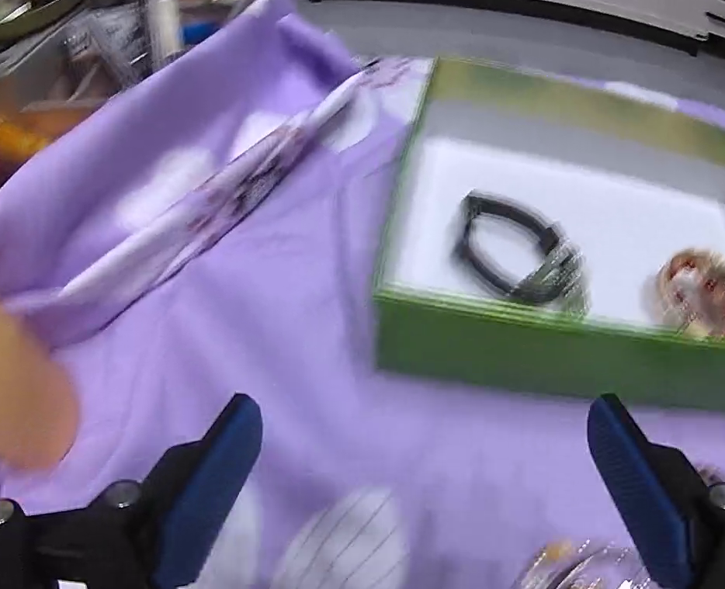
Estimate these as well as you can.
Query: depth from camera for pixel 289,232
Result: I'd estimate 28.3 cm.
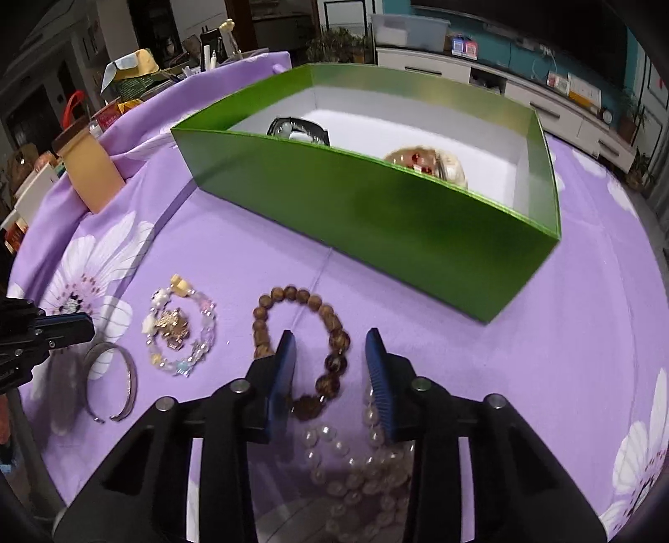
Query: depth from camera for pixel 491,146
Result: I'd estimate 20.9 cm.
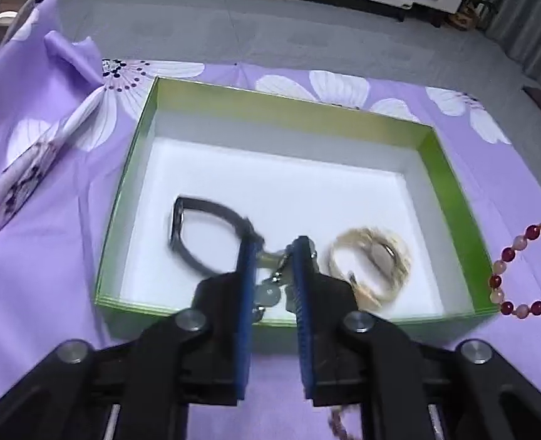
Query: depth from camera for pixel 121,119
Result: I'd estimate 36.0 cm.
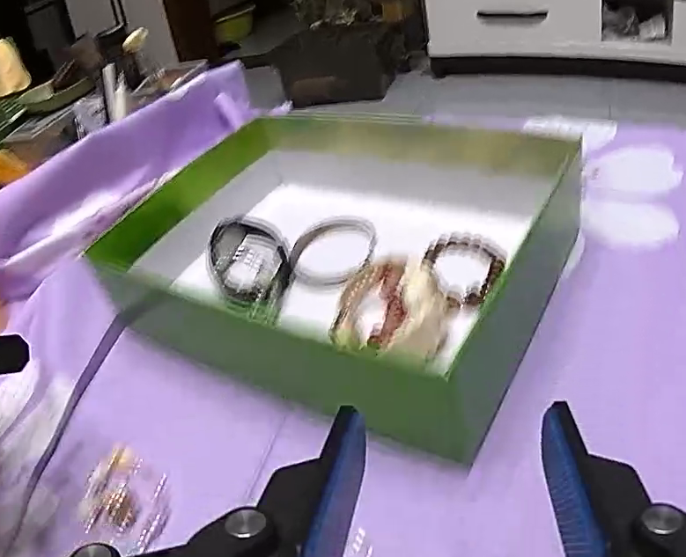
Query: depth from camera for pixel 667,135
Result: I'd estimate 43.2 cm.
